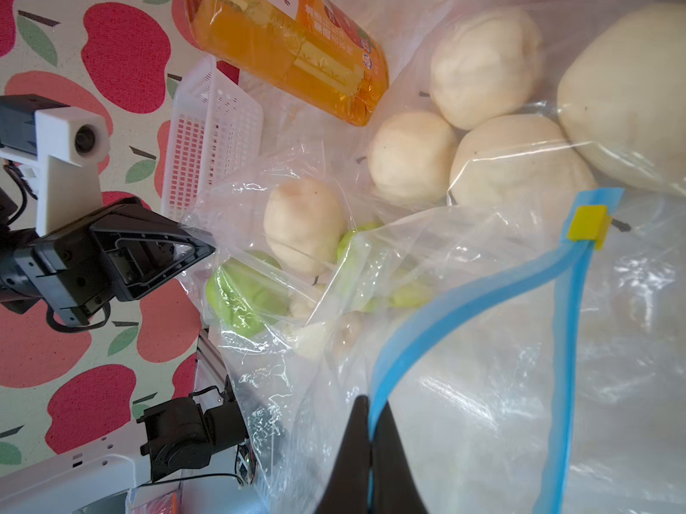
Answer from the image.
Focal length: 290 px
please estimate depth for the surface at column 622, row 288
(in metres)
0.163 m
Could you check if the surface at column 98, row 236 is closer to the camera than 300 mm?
yes
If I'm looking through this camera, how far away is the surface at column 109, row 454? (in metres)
0.389 m
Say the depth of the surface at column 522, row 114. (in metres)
0.160 m
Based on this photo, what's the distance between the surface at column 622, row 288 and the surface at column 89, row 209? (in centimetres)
36.7 cm
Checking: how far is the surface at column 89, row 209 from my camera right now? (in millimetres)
229 mm
